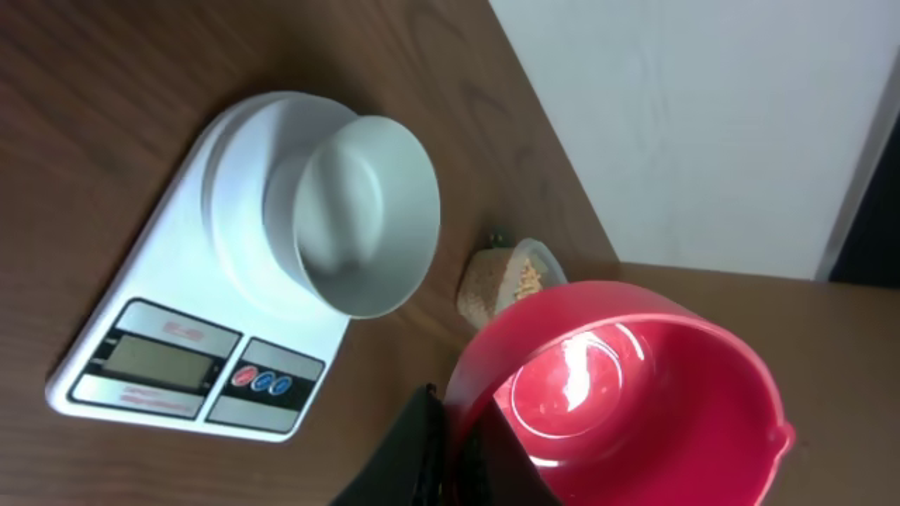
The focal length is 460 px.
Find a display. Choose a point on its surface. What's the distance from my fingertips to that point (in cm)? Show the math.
Where the fingertips would meet: at (449, 415), depth ~ 9.5 cm
Display: at (145, 359), depth ~ 23.6 cm
Ahead = object depth - fingertip depth = 23.6 - 9.5 = 14.1 cm
Right of the fingertips ~ -16.0 cm
Down from the fingertips ~ 2.1 cm
Distance = sqrt(ahead**2 + right**2 + down**2) = sqrt(14.1**2 + (-16.0)**2 + 2.1**2) = 21.4 cm
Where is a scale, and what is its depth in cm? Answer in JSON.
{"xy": [201, 356], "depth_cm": 25.9}
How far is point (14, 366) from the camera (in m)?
0.208
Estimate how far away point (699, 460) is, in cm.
11.0
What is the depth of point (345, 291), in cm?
29.4
